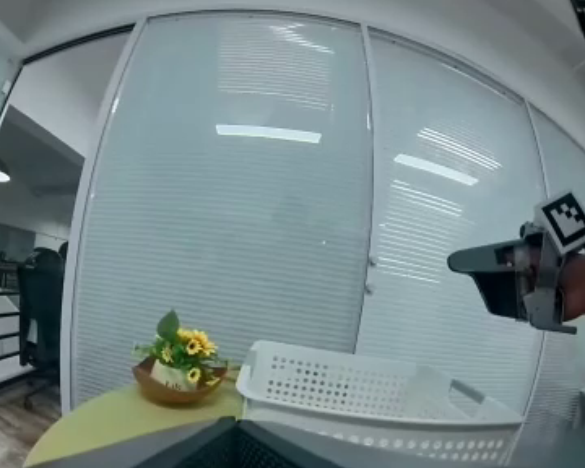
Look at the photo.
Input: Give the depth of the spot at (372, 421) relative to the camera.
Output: Approx. 185 millimeters.
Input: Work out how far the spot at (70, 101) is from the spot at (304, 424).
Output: Approx. 2884 millimeters.
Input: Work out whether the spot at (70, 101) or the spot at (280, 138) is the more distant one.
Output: The spot at (70, 101).
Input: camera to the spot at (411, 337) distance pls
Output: Approx. 882 millimeters.
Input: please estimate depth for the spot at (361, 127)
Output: Approx. 1046 millimeters.
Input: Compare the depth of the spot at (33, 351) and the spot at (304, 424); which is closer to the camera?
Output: The spot at (304, 424).
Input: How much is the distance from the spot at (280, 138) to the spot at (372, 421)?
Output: Approx. 962 millimeters.
